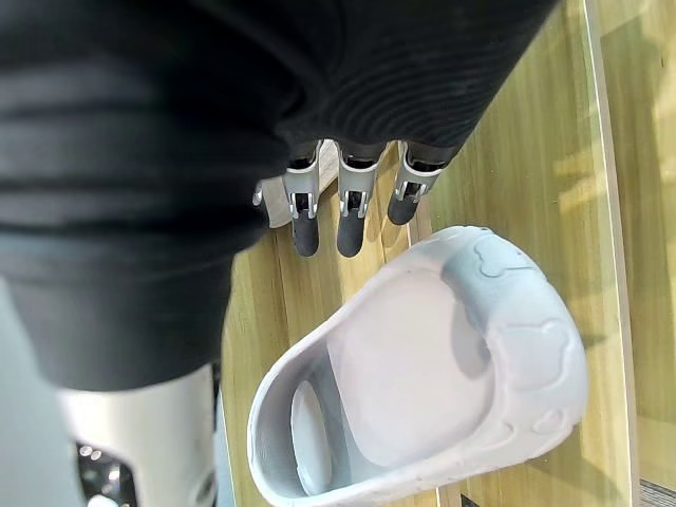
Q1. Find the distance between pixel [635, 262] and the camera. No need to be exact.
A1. I'd say 13 inches.

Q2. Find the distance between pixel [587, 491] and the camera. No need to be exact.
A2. I'd say 10 inches.

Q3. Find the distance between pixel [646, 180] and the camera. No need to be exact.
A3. I'd say 13 inches.

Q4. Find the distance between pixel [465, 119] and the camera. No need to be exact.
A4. I'd say 3 inches.

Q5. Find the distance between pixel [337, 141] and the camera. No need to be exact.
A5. I'd say 3 inches.

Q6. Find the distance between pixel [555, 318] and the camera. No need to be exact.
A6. I'd say 4 inches.

